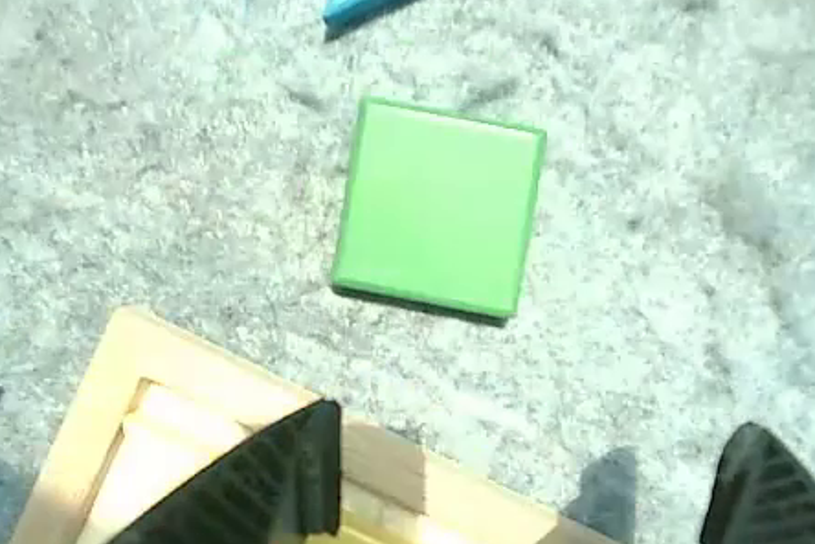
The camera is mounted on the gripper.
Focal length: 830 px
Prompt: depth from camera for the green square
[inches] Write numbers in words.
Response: Six inches

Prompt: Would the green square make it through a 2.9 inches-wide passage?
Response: Yes

